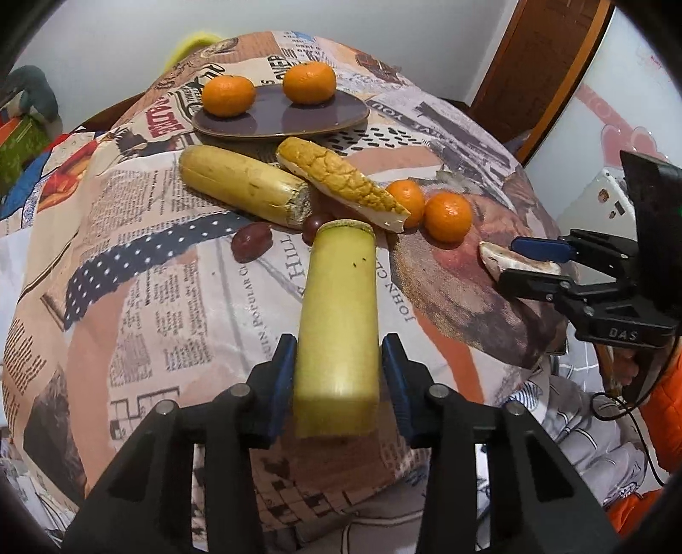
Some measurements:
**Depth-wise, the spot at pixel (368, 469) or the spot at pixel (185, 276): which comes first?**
spot at pixel (368, 469)

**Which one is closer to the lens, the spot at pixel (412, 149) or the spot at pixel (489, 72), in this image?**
spot at pixel (412, 149)

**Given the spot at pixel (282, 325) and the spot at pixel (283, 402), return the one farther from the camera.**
spot at pixel (282, 325)

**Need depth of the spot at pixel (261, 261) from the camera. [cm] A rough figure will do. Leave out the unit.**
15

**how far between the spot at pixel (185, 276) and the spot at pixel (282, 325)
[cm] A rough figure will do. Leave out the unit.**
7

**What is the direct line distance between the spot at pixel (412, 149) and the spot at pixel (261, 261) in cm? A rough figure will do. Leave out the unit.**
19

